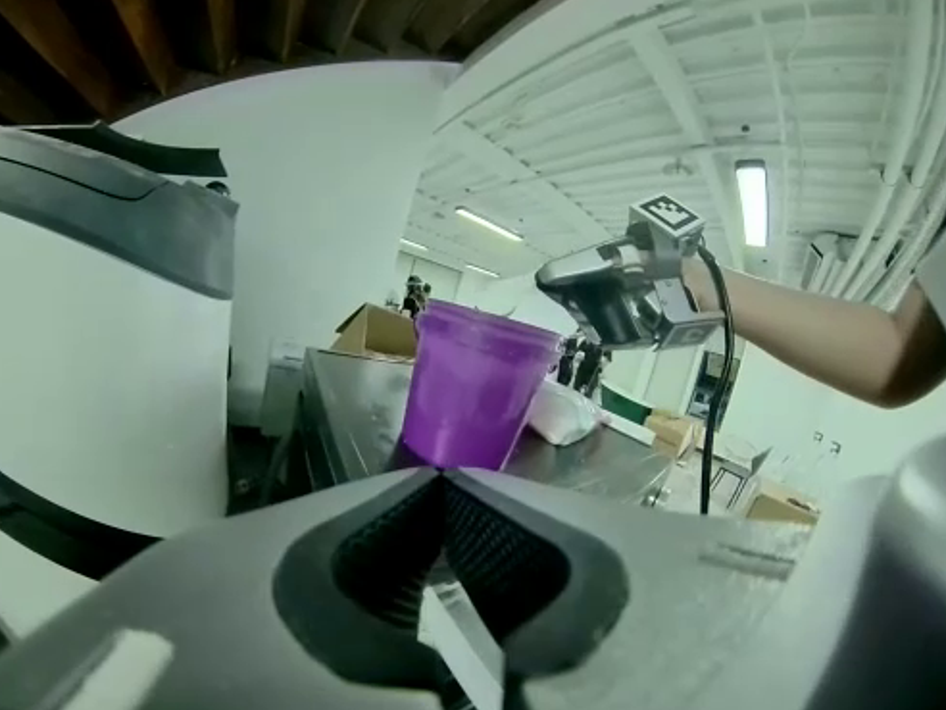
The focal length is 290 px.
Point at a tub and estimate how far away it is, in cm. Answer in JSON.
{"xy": [475, 389], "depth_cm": 26.9}
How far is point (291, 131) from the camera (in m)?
1.15
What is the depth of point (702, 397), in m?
3.96
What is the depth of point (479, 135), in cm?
230.4
